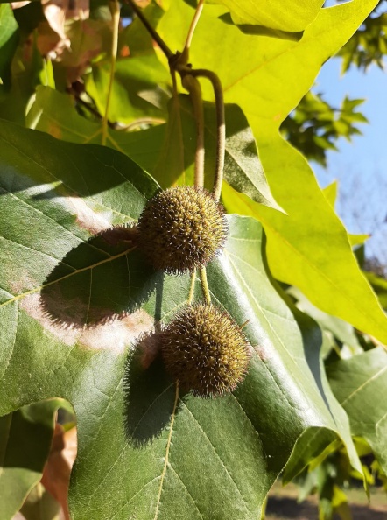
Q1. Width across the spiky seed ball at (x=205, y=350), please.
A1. 2.8cm

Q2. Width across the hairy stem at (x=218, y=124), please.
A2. 0.3cm

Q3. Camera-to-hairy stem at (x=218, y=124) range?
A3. 28.0cm

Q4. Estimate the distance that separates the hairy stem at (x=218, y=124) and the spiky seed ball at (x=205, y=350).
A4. 7.9cm

